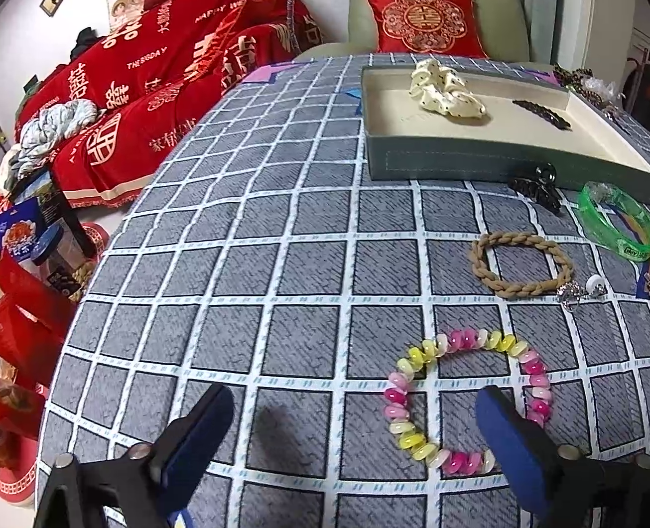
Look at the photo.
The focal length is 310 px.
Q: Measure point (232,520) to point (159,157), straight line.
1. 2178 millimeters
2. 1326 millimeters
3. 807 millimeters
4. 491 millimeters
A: 2
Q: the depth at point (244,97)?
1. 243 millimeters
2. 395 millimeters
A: 2
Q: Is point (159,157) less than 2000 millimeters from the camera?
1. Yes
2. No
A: 1
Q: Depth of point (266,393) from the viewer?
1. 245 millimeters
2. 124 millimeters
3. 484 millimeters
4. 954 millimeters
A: 2
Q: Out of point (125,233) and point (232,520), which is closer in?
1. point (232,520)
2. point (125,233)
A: 1
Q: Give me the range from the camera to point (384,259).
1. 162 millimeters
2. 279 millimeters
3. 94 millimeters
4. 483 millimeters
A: 1
